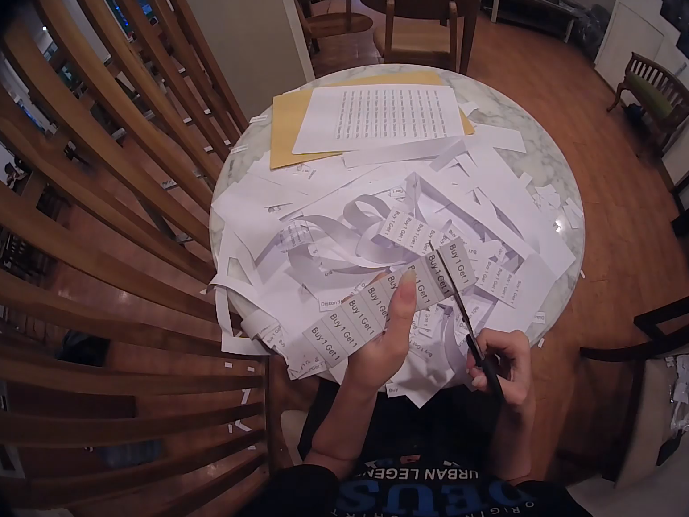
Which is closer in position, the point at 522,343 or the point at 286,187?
the point at 522,343

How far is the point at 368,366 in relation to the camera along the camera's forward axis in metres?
0.213

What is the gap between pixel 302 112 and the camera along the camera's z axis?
0.506m

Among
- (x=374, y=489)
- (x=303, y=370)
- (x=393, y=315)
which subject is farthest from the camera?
(x=303, y=370)

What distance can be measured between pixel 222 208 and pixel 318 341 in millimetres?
352

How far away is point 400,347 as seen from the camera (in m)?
0.204

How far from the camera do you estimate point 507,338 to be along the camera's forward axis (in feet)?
0.733

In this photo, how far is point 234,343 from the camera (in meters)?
0.398

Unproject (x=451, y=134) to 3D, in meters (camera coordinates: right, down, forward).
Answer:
(0.188, -0.221, 0.428)

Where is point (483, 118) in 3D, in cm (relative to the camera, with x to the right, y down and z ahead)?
(26.8, -27.6, 44.0)

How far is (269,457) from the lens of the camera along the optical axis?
80.5cm

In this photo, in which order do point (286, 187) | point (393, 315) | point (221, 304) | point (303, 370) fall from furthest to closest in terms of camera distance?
point (286, 187), point (221, 304), point (303, 370), point (393, 315)

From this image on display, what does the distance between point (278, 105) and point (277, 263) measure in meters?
0.378

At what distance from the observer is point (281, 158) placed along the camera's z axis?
0.464 meters

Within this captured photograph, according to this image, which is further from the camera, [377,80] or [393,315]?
[377,80]

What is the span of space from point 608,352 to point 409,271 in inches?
51.43

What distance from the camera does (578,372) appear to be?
29.94 inches

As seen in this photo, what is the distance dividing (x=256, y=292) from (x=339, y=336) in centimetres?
20.9

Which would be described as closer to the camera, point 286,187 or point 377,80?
point 286,187

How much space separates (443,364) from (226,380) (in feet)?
2.003

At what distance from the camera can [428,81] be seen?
1.620 ft

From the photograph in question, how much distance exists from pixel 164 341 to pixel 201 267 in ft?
0.702

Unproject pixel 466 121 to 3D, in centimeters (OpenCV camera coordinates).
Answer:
(22.5, -26.1, 43.7)
